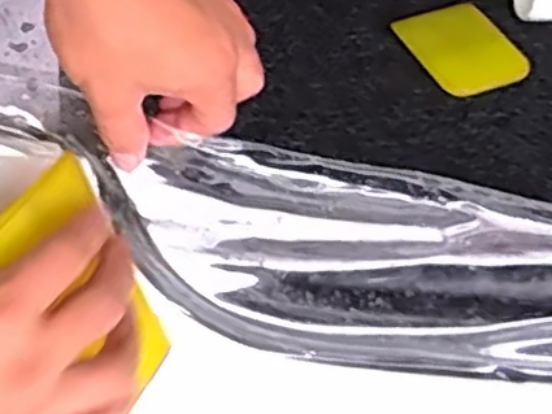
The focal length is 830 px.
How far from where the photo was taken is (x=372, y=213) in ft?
1.46

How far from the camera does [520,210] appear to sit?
1.567 feet

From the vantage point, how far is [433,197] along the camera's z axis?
454mm

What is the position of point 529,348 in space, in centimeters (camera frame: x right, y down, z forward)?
(13.0, 7.4, 48.1)

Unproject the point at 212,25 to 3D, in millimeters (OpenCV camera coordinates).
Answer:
(-26, -76, 342)

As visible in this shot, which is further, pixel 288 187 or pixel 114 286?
pixel 288 187

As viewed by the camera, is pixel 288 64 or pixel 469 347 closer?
pixel 469 347

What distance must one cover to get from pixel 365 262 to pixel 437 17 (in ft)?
0.72

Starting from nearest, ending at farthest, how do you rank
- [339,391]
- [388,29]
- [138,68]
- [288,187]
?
1. [138,68]
2. [288,187]
3. [339,391]
4. [388,29]

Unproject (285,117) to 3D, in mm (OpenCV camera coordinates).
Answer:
(5, -56, 523)

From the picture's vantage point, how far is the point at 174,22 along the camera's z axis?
0.33 m

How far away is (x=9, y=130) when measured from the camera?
0.39 meters

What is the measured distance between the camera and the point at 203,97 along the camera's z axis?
359 millimetres

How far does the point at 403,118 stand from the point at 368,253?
11.7cm

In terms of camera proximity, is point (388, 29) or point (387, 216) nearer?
point (387, 216)

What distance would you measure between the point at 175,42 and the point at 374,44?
0.28 meters

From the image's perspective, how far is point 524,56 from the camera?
58.2 centimetres

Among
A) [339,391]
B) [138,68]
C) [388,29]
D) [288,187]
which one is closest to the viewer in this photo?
[138,68]

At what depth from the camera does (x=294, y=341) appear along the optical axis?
1.499ft

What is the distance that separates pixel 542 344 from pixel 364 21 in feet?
0.79

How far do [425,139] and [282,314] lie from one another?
15.6cm

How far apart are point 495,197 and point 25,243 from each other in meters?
0.26

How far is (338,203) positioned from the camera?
436 mm
